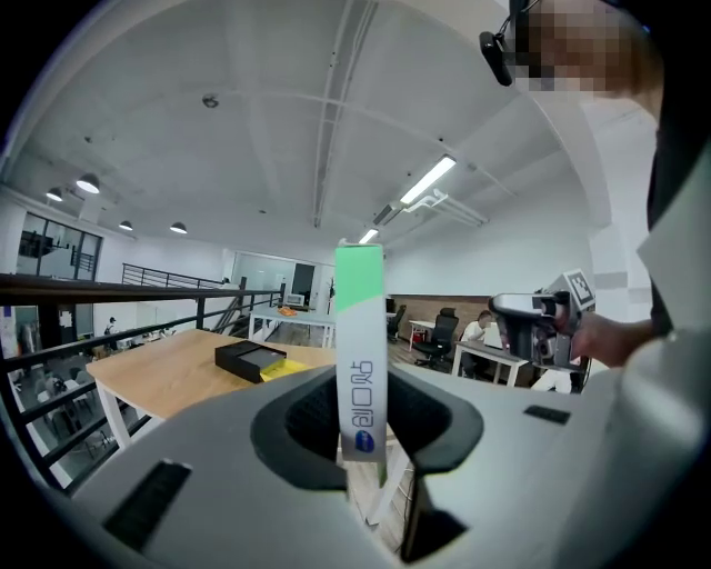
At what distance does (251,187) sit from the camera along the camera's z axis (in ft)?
11.46

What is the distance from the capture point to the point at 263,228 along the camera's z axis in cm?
526.2

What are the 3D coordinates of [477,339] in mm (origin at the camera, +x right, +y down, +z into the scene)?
(1747, 828, 2098)

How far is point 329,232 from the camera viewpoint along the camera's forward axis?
5.85m

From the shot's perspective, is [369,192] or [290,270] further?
[290,270]

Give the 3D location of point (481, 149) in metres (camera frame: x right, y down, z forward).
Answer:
(1.751, -1.907, 1.672)

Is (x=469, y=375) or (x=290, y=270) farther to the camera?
(x=290, y=270)

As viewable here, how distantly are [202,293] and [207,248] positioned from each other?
579.1cm

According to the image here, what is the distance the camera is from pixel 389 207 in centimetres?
292.6

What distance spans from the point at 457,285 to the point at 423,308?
4.081 feet

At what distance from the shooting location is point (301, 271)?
6.36 meters

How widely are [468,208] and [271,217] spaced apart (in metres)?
5.75

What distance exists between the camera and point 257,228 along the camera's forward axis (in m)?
5.20

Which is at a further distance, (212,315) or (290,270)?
(290,270)

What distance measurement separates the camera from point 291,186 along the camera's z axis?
3.50m

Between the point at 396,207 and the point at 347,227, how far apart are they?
2941 mm

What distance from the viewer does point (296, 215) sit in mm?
5047
